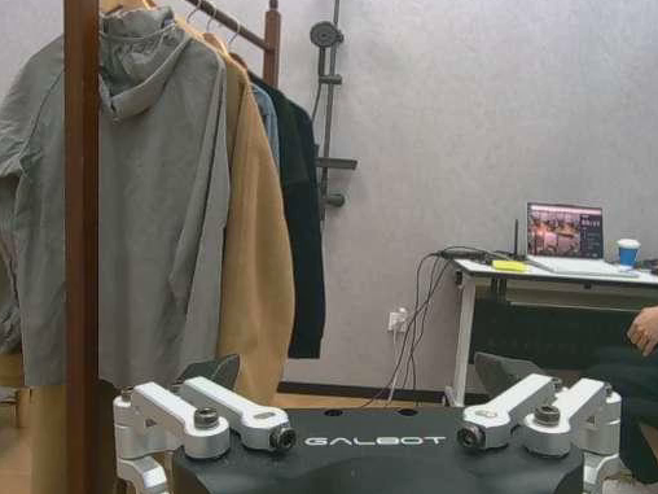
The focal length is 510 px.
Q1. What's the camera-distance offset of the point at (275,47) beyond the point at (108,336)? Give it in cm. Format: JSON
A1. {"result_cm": 60.8}

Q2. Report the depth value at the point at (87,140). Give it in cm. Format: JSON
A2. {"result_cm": 82.8}

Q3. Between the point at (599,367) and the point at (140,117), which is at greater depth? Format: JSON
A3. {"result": "point at (599,367)"}

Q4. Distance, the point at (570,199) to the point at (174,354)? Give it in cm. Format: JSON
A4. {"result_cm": 211.1}

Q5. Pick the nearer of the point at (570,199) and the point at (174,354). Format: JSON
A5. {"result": "point at (174,354)"}

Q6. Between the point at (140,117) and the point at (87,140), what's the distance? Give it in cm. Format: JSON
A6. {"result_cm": 9.3}

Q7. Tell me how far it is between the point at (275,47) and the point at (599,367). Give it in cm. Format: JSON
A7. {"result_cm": 147.5}

